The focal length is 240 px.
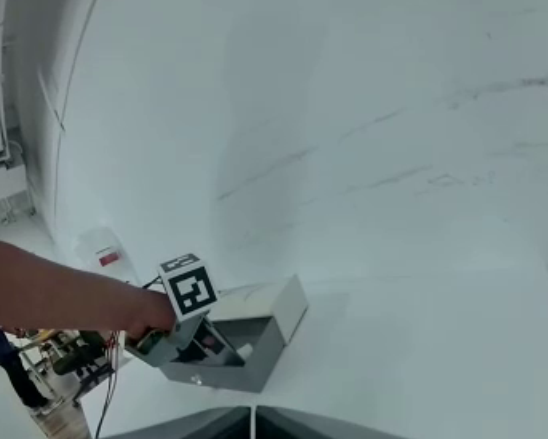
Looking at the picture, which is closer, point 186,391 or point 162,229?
point 186,391

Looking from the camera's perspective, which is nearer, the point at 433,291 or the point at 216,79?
the point at 433,291

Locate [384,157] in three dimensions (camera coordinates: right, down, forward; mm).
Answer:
(198, -119, 436)

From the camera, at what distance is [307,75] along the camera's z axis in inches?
18.40

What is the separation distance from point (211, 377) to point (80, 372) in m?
2.546

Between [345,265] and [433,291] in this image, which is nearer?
[433,291]

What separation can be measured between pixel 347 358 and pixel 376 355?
0.042 metres

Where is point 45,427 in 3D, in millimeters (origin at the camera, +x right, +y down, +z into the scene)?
(-2209, 1809, 1138)

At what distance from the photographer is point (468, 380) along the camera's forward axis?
0.193 metres

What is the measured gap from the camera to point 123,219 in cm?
116.0

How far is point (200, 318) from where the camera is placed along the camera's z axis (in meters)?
0.288

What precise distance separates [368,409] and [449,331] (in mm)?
170

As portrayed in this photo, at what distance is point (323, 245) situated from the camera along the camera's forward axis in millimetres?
562

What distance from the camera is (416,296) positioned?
1.277 feet

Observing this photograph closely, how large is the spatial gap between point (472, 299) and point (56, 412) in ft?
10.610

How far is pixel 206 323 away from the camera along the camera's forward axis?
0.305 meters

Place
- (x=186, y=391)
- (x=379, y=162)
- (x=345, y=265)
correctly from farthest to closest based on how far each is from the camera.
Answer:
(x=345, y=265) > (x=379, y=162) > (x=186, y=391)

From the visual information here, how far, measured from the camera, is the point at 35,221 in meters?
3.404

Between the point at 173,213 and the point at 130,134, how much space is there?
14.30 inches

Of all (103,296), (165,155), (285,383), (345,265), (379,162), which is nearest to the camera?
(103,296)

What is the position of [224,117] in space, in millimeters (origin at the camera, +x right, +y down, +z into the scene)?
(-119, -260, 607)

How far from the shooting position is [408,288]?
424 mm

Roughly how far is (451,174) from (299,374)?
41.0 cm
